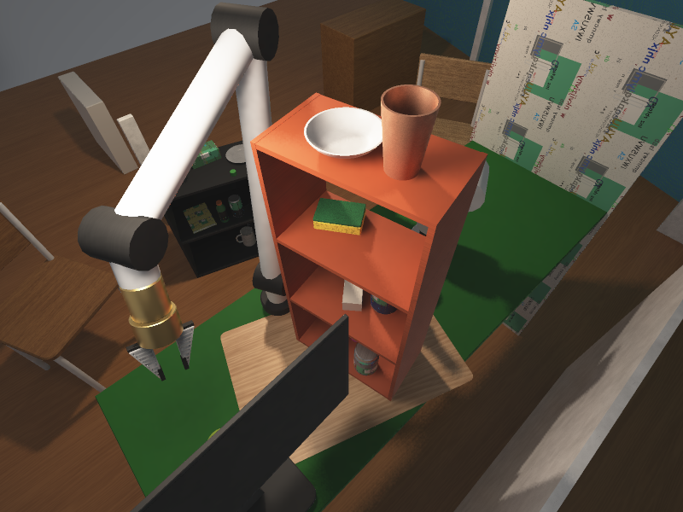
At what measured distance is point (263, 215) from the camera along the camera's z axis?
2.888ft

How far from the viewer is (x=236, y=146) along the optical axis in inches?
82.70

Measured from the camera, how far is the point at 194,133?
1.931 feet

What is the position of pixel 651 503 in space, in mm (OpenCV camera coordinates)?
(1282, 1025, 1611)

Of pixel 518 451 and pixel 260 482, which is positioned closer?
pixel 260 482

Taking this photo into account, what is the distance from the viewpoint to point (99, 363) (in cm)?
202.3

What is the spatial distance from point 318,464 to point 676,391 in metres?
1.966

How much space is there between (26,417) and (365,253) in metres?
2.080

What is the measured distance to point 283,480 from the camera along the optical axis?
2.811 ft

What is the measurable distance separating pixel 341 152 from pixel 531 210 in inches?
41.82

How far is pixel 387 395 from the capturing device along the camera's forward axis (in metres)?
0.969

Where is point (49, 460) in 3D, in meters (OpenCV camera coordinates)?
(-1.309, 0.915, 1.745)

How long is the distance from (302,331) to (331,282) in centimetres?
21.3

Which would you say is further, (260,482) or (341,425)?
(341,425)

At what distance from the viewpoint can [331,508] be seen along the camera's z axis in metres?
1.618

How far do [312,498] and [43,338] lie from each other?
1.411m

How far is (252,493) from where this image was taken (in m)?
0.742

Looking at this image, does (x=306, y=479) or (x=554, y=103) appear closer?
(x=306, y=479)

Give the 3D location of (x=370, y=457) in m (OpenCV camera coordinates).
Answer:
(0.065, 0.462, 0.892)

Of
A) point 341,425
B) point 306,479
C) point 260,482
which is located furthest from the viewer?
point 341,425

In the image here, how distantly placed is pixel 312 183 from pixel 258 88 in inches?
7.54

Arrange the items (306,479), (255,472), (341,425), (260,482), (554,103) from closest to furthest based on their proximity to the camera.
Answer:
(255,472) → (260,482) → (306,479) → (341,425) → (554,103)

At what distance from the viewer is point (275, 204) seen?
678 mm
